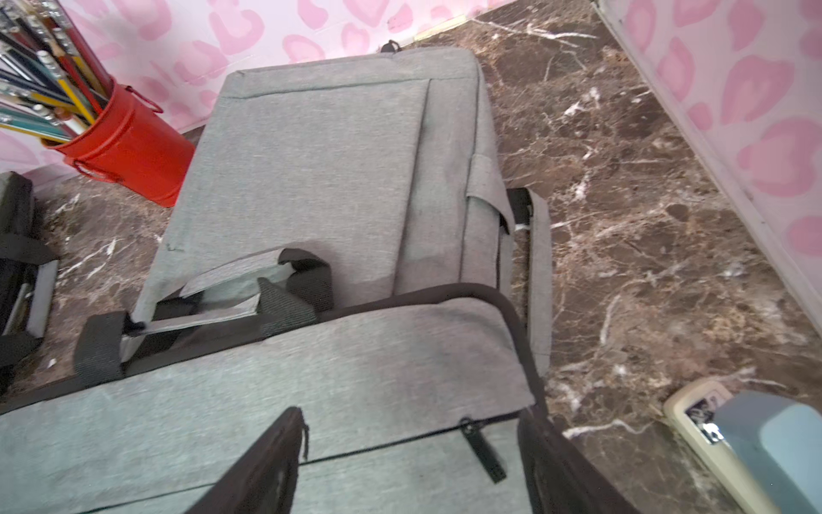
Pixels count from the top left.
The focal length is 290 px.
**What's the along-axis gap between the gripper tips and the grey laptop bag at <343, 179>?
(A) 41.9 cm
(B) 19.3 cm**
(B) 19.3 cm

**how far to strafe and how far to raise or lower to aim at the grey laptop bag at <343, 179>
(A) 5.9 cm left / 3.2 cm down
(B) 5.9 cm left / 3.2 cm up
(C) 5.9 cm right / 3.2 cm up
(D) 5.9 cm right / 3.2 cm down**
(B) 5.9 cm left / 3.2 cm up

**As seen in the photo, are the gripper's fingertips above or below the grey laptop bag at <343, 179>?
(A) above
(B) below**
(B) below

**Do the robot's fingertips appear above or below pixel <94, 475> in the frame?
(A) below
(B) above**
(B) above

